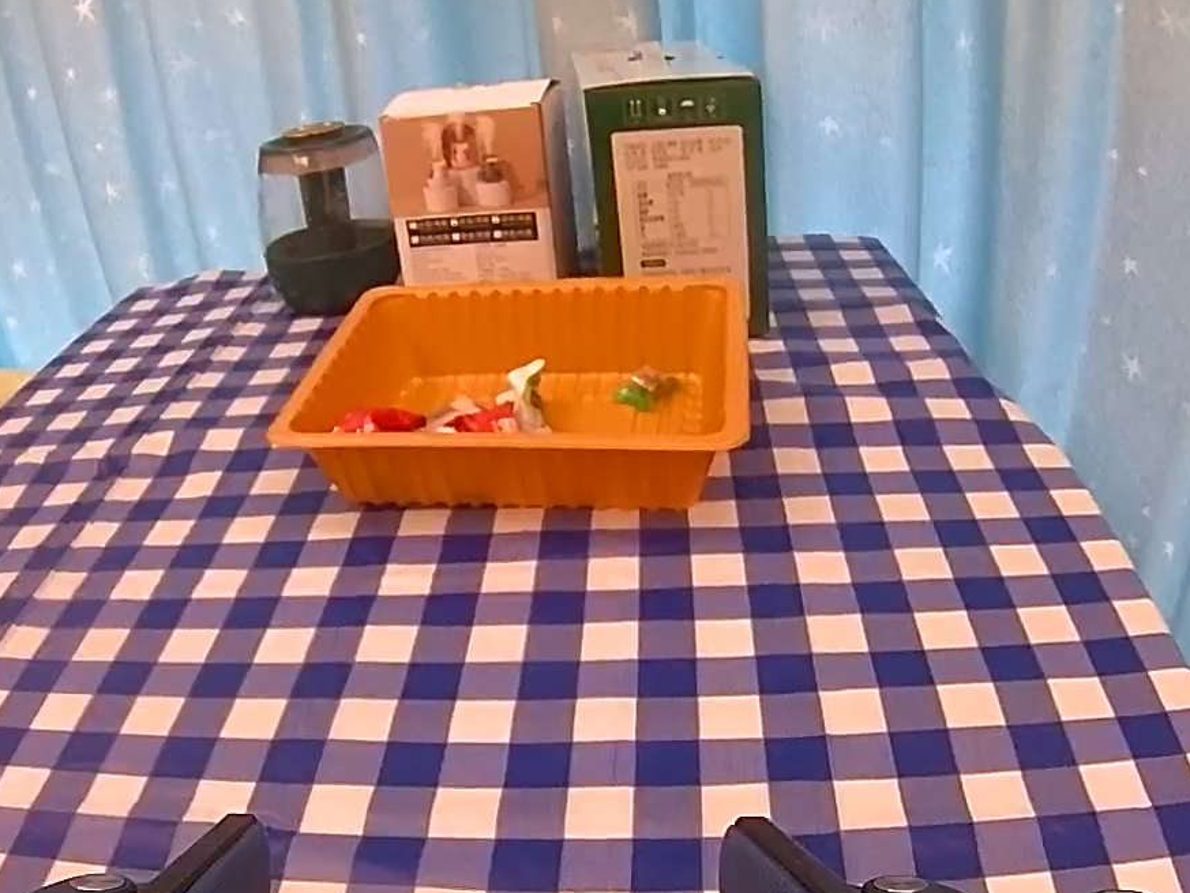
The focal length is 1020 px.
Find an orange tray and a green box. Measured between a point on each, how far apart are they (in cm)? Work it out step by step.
Orange tray: at (410, 345), depth ~ 73.0 cm
Green box: at (668, 117), depth ~ 65.4 cm
Difference across the image ~ 23.8 cm
Depth difference = 73.0 - 65.4 = 7.6 cm
Total distance = sqrt(difference across the image**2 + depth difference**2) = sqrt(23.8**2 + 7.6**2) = 25.0 cm
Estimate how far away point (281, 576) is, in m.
0.57
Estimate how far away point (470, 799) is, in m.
0.42
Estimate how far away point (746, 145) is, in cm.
66.0
